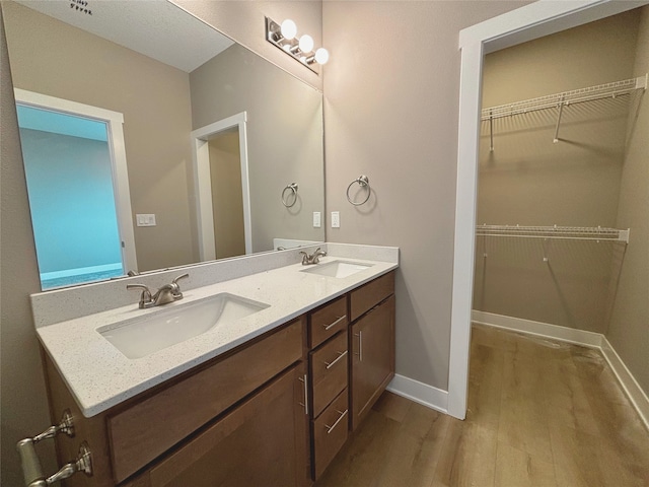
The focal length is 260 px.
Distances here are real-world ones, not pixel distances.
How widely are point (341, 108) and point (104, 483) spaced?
1929 mm

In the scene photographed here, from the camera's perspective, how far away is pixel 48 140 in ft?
2.66

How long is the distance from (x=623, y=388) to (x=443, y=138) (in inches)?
76.8

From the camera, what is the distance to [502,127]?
244 cm

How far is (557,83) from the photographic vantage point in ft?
7.09

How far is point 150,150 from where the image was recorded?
105 cm

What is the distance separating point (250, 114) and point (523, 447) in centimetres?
221

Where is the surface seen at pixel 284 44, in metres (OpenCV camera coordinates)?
(-0.24, -1.18, 1.57)

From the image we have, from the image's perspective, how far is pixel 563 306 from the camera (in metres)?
2.29

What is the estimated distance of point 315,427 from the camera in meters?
1.02

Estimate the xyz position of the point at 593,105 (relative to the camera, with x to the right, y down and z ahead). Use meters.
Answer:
(2.08, -1.07, 2.05)

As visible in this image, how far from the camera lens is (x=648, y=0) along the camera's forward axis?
98cm

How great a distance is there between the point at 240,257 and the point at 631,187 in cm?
258

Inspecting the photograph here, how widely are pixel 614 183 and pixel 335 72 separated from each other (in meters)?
2.26

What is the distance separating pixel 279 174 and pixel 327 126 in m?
0.51

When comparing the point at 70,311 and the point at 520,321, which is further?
the point at 520,321

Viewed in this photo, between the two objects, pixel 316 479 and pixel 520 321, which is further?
pixel 520 321

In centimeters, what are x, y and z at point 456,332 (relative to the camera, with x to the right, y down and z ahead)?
(73, 49, 147)

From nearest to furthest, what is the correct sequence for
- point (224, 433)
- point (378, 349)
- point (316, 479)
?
point (224, 433), point (316, 479), point (378, 349)

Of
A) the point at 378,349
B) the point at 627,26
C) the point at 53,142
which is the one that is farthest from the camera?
the point at 627,26

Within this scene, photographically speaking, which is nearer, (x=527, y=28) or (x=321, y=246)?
(x=527, y=28)

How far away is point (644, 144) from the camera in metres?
1.62

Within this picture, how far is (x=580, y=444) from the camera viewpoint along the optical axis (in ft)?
4.29
